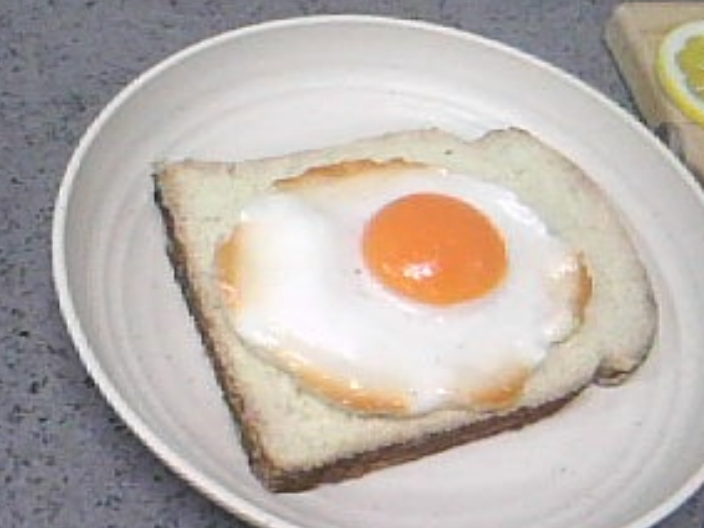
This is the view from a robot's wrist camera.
Question: What's the distance from my viewpoint to pixel (x=165, y=494)?
Answer: 0.309 m

Question: Pixel (x=13, y=133): less than 0.2 m from camera?
Answer: No

Question: How far does pixel (x=399, y=429) lie from the point of view of this shot?
Answer: 0.314 m

Question: Let me know the depth of pixel (x=588, y=280).
Answer: 0.354 m

Question: Tell me how far into the scene pixel (x=133, y=372) sits, measured from the camera.
Answer: 0.319 m

Question: how far away is pixel (x=349, y=262) from the camera in this shot
Answer: 0.335 m

